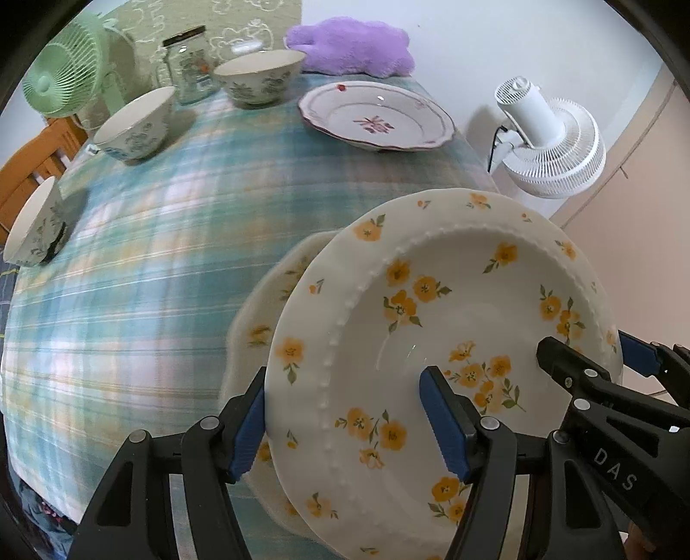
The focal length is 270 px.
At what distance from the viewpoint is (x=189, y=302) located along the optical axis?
16.9cm

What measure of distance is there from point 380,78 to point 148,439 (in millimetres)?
528

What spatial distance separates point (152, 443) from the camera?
6.1cm

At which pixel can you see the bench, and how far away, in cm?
(151, 267), 17.7 cm

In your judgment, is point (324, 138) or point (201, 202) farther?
point (324, 138)

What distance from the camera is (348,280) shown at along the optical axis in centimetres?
10.6

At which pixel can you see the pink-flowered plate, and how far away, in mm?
(375, 116), 267 mm

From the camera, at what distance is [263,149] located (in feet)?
0.774

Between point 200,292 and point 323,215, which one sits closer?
point 200,292

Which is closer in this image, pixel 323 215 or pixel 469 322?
pixel 469 322

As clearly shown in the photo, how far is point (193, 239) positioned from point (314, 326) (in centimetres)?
15.7

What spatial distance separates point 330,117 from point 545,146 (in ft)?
1.513

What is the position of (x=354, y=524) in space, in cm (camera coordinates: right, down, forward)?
(0.3, 9.0, 7.8)

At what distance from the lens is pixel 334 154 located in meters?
0.238

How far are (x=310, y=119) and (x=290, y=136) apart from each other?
0.045m

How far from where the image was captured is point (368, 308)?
109mm

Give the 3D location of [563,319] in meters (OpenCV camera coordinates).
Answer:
(0.125, 0.011, 0.116)

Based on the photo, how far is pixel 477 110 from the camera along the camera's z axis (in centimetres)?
49.0

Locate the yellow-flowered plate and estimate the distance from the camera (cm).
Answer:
[436, 345], 12.4 cm

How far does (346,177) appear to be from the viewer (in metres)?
0.225
